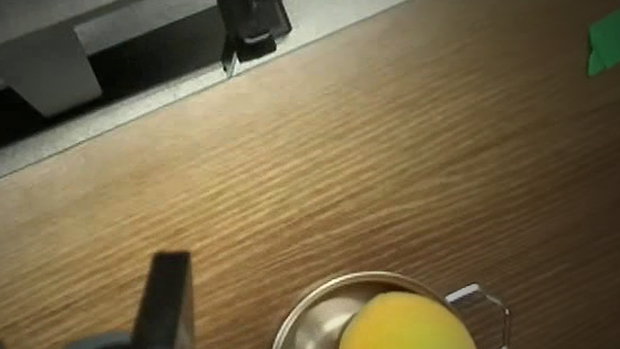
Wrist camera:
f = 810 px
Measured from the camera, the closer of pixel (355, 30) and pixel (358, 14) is pixel (355, 30).
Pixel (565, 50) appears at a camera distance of 0.424 m.
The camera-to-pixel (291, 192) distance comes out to 0.401 m.
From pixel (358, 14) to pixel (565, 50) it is 0.689 m.
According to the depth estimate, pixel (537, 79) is 0.422 m from the camera.
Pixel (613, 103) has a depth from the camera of 0.426 m.
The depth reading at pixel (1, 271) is 0.379 m.
